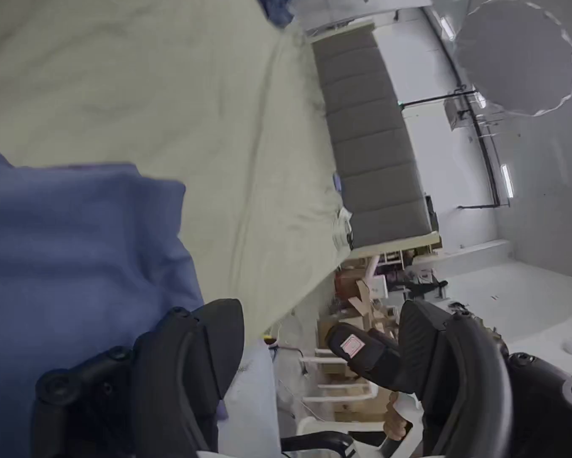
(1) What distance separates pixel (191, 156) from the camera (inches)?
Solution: approximately 9.6 inches
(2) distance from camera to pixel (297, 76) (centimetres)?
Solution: approximately 68.2 centimetres
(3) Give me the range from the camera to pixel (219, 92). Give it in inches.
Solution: approximately 11.6 inches
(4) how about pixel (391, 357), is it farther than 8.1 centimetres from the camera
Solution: yes
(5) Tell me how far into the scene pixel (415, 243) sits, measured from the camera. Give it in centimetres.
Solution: approximately 85.8 centimetres
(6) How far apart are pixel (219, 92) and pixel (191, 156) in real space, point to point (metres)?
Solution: approximately 0.124 metres
